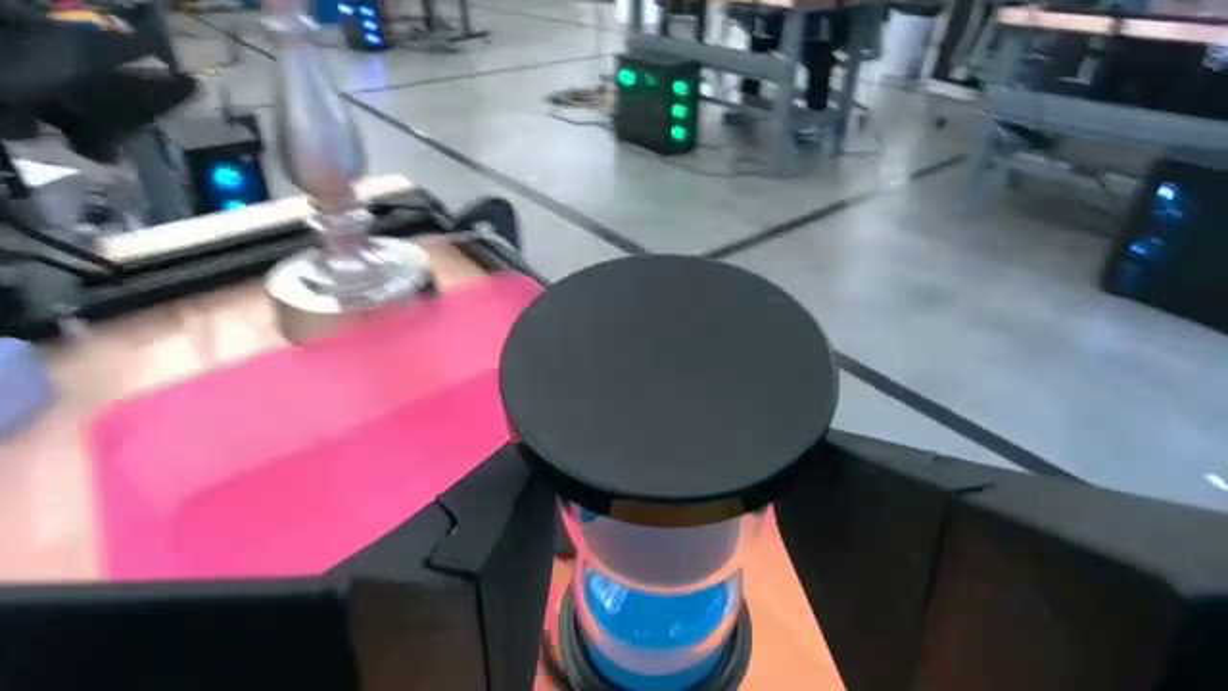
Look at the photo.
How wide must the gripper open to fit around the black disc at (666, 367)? around 0.045 metres
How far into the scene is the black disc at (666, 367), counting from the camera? around 0.084 metres
